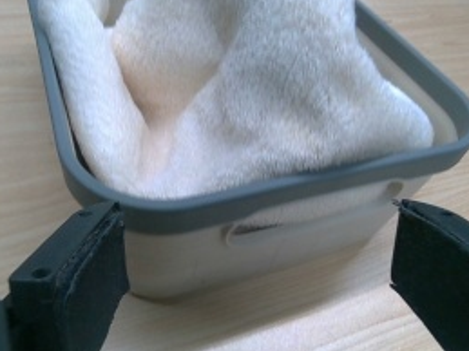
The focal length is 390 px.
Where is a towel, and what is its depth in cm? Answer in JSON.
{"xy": [229, 91], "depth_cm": 15.4}
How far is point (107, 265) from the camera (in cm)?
8.6
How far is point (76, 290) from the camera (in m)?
0.071
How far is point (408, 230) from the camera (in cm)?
9.4
